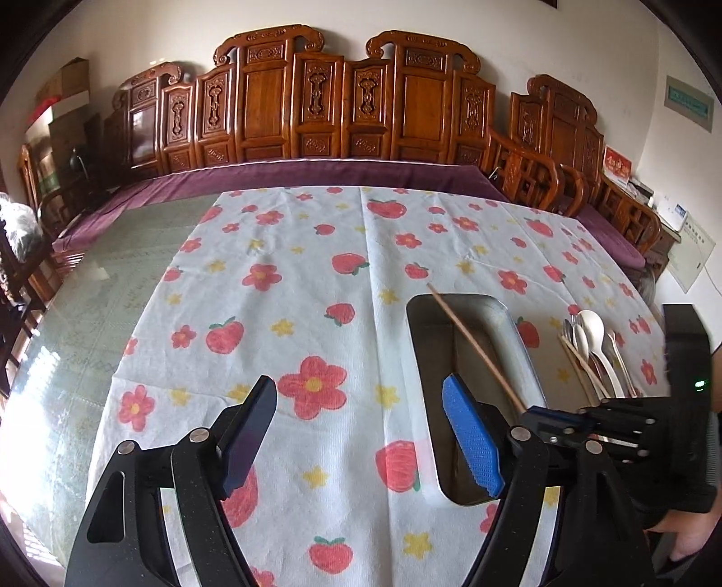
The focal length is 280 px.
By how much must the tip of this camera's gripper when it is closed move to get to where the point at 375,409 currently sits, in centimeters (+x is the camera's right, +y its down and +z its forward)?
(1.5, 6.4, 12.6)

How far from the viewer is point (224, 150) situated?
1.037 m

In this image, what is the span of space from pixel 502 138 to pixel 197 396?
1308 mm

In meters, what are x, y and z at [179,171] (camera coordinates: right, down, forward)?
(-0.913, -0.685, 1.058)

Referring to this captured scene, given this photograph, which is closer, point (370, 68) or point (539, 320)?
point (539, 320)

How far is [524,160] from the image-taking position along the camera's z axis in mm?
797

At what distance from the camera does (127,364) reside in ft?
0.842

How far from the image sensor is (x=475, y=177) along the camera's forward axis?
1.021m

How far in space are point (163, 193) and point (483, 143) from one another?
4.738 ft

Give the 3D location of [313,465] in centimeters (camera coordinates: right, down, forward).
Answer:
(-4.2, 14.0, 21.5)

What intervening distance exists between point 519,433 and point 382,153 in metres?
1.260

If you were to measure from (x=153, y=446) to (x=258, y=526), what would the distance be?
0.137 metres

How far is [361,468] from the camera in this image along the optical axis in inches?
8.49

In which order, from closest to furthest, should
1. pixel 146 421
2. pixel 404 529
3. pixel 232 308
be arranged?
1. pixel 404 529
2. pixel 146 421
3. pixel 232 308

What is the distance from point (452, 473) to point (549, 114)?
1614 mm

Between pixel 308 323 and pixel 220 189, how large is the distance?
815 mm

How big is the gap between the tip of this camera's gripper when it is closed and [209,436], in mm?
76

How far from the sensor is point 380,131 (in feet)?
3.414

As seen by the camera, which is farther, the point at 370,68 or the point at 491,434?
the point at 370,68

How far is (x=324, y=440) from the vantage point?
0.763 ft

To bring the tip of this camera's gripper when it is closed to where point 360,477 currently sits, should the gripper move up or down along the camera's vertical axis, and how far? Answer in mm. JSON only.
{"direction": "down", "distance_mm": 114}

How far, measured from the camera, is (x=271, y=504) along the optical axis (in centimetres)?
18.5

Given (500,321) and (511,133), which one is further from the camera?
(511,133)

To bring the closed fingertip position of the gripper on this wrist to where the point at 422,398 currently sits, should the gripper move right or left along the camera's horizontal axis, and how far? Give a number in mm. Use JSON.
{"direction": "right", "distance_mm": 49}

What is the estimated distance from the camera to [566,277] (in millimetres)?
428

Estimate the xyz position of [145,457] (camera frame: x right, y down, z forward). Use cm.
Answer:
(-7.1, 4.9, 6.0)

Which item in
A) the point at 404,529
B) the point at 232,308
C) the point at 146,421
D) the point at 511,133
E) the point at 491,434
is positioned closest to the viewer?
the point at 491,434
